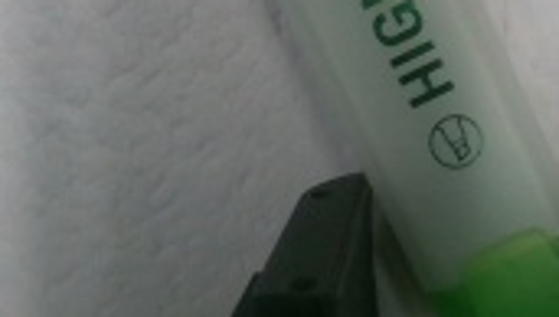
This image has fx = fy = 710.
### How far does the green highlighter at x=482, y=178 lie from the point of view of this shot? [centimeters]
9.0 cm.

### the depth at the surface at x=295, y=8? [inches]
3.8 in.

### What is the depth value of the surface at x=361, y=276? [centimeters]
8.1 cm.

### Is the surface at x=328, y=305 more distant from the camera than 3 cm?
Yes.

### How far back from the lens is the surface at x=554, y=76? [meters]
0.101 m.

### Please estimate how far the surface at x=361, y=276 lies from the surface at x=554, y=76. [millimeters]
45 mm.

